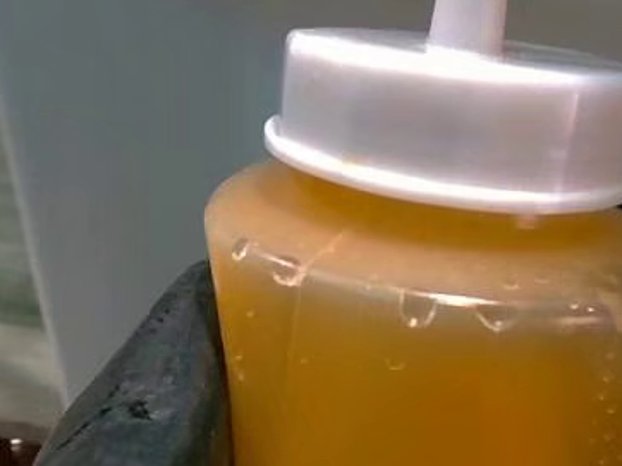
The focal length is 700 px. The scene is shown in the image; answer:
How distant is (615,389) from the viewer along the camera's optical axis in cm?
5.9

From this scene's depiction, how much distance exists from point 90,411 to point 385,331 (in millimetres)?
27

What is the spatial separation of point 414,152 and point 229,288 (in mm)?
21

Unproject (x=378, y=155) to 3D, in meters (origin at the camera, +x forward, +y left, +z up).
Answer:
(0.060, -0.006, 0.007)

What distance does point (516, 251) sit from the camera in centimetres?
5.9

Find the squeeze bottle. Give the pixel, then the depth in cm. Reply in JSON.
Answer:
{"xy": [447, 389], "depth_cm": 5.7}

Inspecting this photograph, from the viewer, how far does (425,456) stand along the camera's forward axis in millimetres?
60

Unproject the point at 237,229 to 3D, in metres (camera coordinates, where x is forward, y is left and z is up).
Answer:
(0.065, 0.007, 0.000)

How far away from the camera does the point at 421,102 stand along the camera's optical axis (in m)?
0.06

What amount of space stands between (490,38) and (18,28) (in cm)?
16.0

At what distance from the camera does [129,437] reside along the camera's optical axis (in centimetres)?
5.9

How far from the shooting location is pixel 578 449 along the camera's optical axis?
6.0cm

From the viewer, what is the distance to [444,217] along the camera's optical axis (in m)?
0.06

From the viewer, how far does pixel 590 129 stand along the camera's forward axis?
59mm

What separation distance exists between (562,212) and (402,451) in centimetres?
2.5
